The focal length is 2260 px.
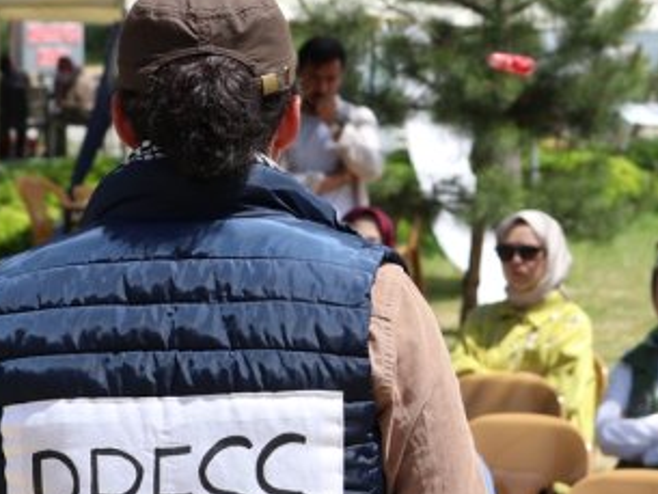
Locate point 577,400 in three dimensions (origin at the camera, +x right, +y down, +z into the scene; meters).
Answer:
(0.77, 0.48, 7.02)

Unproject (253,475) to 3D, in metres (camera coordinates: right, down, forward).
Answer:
(-0.08, 0.24, 2.41)

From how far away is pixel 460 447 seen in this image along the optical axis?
2.48m

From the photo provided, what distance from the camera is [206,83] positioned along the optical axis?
2460 mm

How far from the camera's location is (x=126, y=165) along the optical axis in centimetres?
254

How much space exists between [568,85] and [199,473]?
1004 centimetres

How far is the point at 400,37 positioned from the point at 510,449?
6.74m

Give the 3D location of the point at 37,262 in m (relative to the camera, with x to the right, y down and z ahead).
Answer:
(-0.32, 0.02, 2.50)

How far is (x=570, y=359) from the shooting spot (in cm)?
709

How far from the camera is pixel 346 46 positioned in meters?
12.0

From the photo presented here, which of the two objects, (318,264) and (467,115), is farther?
(467,115)

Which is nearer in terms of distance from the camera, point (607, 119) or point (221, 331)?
point (221, 331)

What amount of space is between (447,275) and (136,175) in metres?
15.6

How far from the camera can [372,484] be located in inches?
95.8

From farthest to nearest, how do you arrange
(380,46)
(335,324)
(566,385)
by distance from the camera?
(380,46)
(566,385)
(335,324)

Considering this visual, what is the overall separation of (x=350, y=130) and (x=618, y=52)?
3709 mm

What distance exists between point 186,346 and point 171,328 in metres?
0.02

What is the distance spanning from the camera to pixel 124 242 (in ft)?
8.12

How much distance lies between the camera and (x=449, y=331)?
45.9 feet

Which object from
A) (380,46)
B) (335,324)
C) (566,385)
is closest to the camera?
(335,324)

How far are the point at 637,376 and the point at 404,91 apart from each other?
5.70m

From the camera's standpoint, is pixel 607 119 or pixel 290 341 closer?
pixel 290 341

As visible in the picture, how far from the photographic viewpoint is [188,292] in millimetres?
2422
